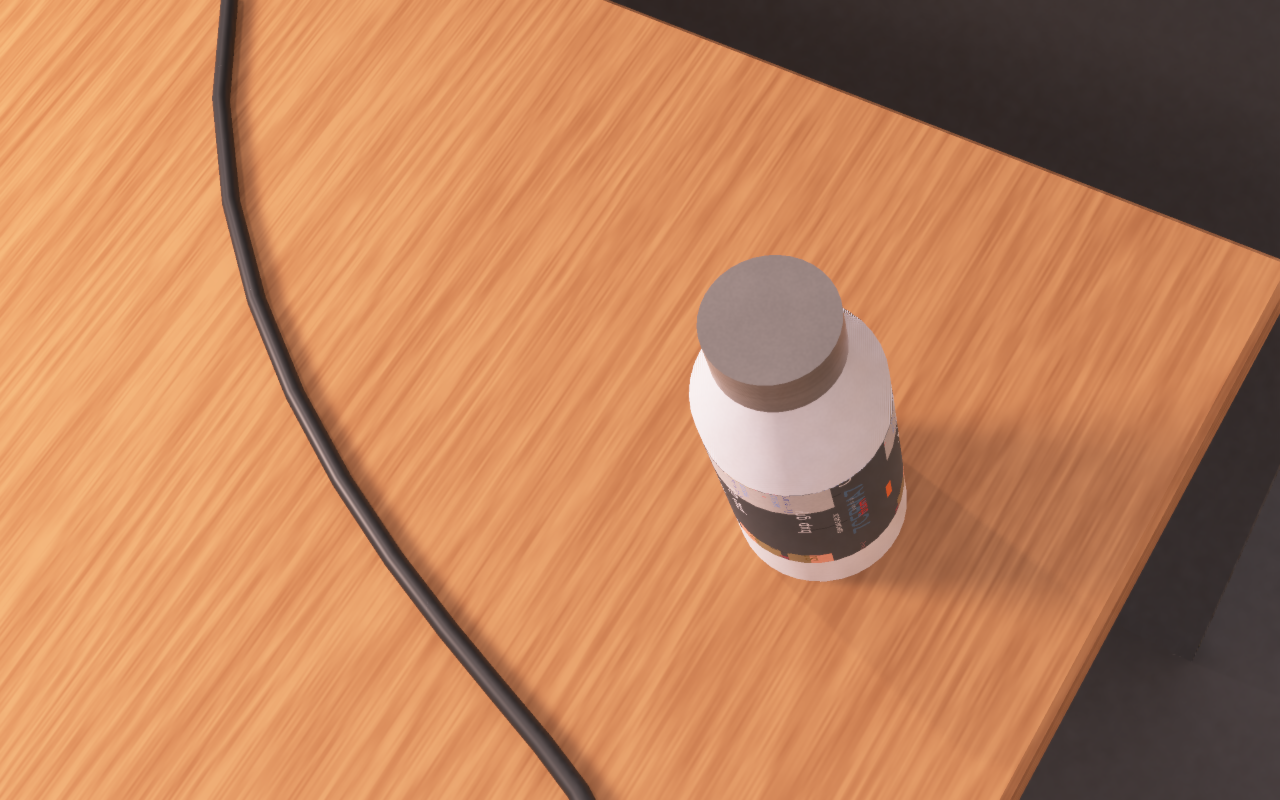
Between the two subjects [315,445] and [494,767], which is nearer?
[494,767]

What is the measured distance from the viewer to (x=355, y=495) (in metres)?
0.42

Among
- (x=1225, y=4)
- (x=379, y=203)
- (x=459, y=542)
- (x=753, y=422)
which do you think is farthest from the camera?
(x=1225, y=4)

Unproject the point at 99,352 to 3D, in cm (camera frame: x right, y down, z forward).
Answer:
(-16.9, -1.5, 46.5)

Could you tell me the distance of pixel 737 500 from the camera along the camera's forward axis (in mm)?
351

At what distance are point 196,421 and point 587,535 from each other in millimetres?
130

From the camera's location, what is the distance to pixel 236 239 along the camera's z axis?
46.5cm

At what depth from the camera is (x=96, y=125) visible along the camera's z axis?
0.51 metres

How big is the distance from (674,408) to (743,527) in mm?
52

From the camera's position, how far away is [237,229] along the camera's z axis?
0.47m

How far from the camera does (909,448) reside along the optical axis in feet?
1.29

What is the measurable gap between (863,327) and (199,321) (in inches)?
9.01

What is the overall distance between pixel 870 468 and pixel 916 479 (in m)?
0.06

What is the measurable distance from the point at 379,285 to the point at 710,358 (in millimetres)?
180

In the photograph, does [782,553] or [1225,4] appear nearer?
[782,553]

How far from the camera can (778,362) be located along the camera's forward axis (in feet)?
0.98

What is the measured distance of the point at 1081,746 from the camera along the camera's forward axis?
109.5 centimetres

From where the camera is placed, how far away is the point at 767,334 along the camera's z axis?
0.30m

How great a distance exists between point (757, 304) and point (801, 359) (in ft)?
0.05

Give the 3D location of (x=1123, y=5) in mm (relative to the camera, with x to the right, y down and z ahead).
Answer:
(173, -141, 534)

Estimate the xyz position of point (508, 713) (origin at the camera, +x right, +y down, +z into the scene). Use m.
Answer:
(-0.034, 0.080, 0.382)

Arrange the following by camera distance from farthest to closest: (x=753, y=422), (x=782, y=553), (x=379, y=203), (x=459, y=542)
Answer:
(x=379, y=203) > (x=459, y=542) > (x=782, y=553) > (x=753, y=422)
